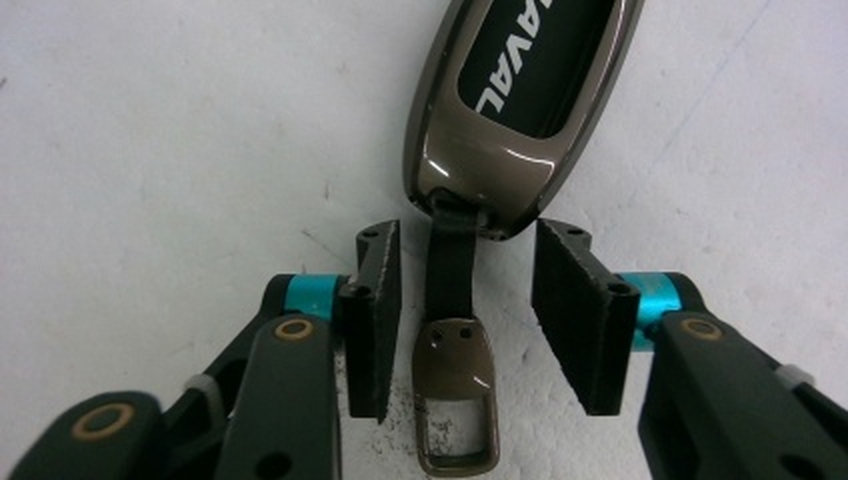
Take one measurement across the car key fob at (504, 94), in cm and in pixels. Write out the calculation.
True span ~ 3.7 cm
Endpoints: (426, 61), (590, 130)
Span in pixels = sqrt((590 - 426)**2 + (130 - 61)**2) = 178 px
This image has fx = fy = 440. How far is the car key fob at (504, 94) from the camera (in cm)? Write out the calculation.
Distance = focal length * true span / span in pixels = 440 * 3.7 / 178 = 9.1 cm
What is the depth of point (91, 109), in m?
0.107
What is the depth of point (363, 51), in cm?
10.7
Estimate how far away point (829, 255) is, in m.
0.110
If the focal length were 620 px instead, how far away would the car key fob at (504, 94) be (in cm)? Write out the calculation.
Distance = focal length * true span / span in pixels = 620 * 3.7 / 178 = 12.9 cm
